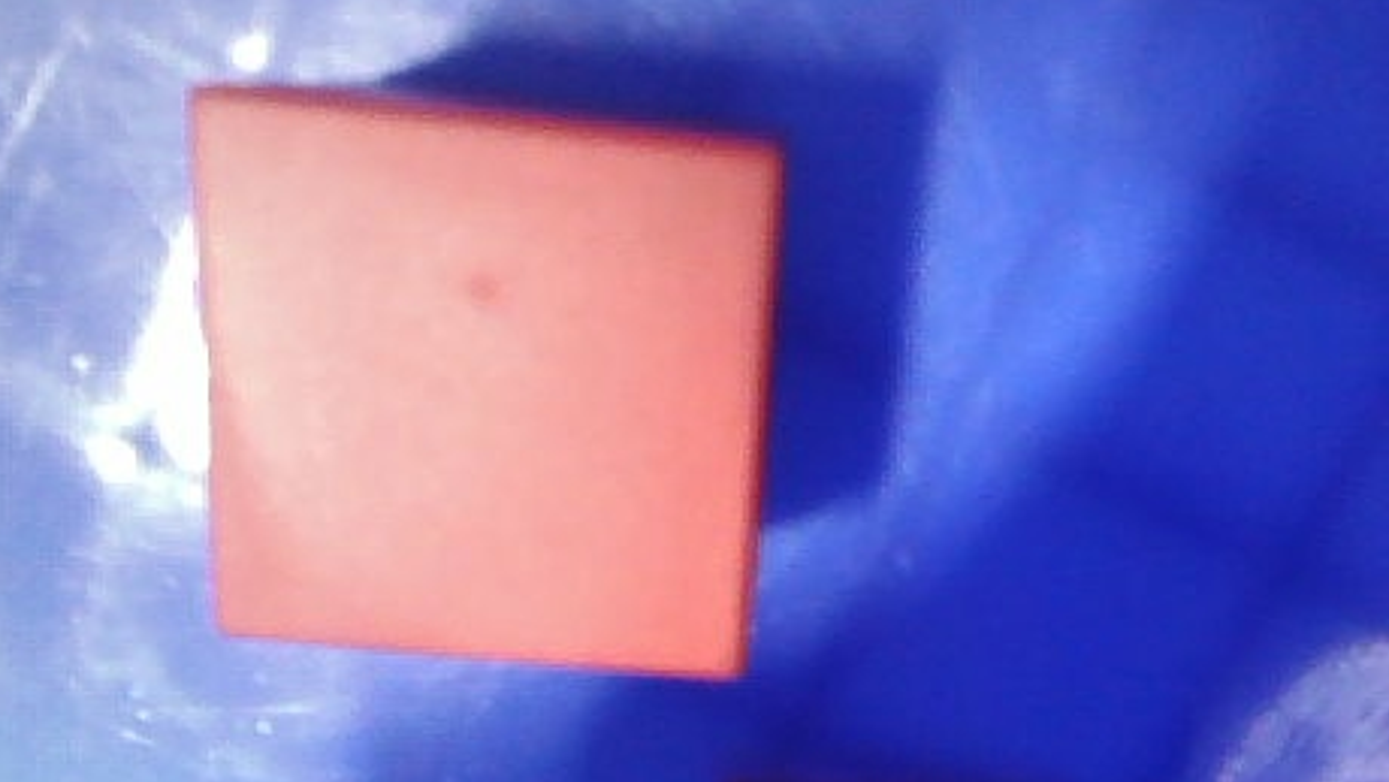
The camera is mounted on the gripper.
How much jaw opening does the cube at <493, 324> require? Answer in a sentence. The breadth of the cube at <493, 324> is about 3.3 centimeters.
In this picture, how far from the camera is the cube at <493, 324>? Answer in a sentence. The cube at <493, 324> has a depth from the camera of 9.0 centimeters.
